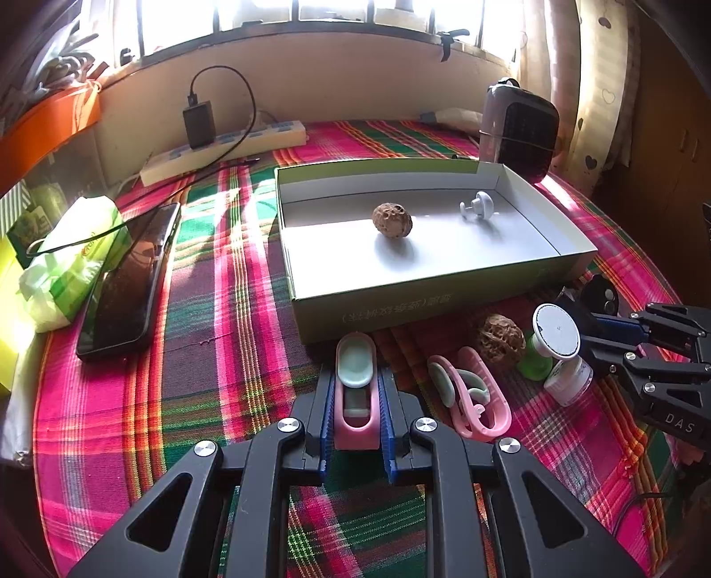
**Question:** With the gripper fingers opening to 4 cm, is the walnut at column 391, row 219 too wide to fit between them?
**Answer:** No

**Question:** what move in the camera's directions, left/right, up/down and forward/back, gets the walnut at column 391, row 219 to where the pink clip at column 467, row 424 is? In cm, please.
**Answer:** 2.5 cm right / 10.9 cm down / 7.5 cm back

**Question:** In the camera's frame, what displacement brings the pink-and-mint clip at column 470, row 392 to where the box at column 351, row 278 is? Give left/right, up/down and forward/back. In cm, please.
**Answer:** 5.4 cm left / 5.5 cm up / 5.9 cm forward

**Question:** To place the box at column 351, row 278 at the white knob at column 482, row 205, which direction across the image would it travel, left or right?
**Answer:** Right

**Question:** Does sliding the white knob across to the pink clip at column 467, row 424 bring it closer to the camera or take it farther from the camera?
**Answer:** Closer

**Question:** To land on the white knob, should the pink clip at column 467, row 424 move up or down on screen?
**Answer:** Up

